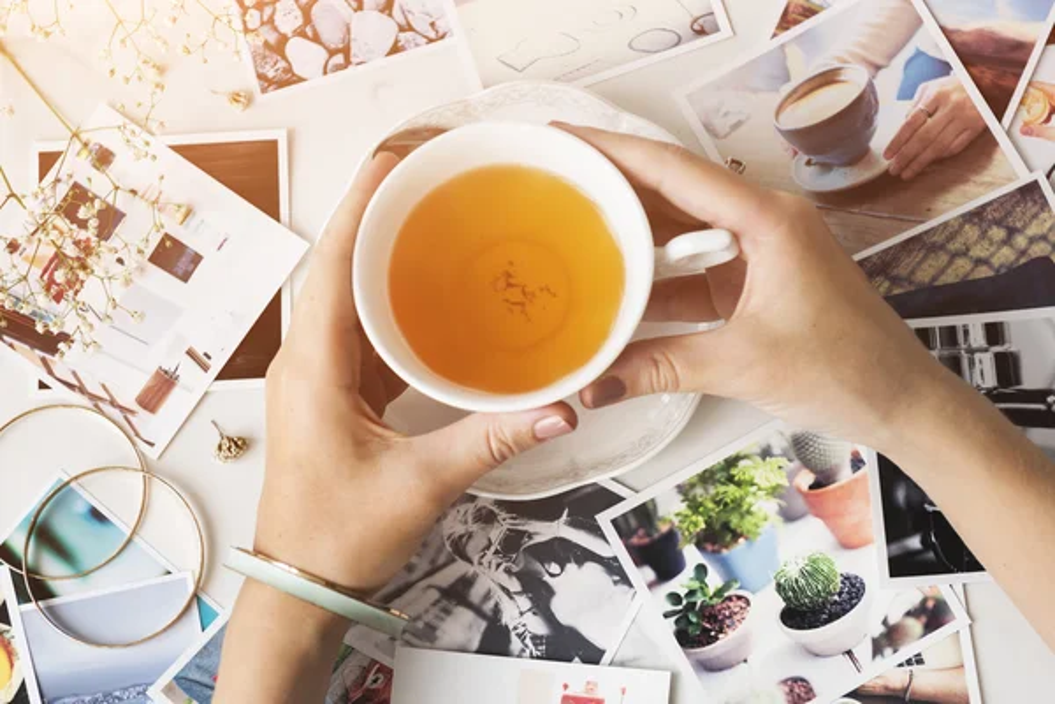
Guess how far the white saucer seen at (596, 428) is from the lens. I need it in centimeters.
Answer:
47.5 cm, roughly.
Does the camera see the white ceramic cup from a shorter distance than point (765, 481)? (Y/N)
Answer:
Y
What distance separates point (814, 20) from the camera? I need it in centimeters.
Answer:
50.0 cm from the camera.
Please tell me the depth of the metal ring seen at (197, 574) as seen from the camera. I need it in centimeters.
Answer:
About 48.9 cm from the camera.
what is distance of point (735, 571) to the camera
I need it in centimeters.
Answer:
49.2 cm or so.
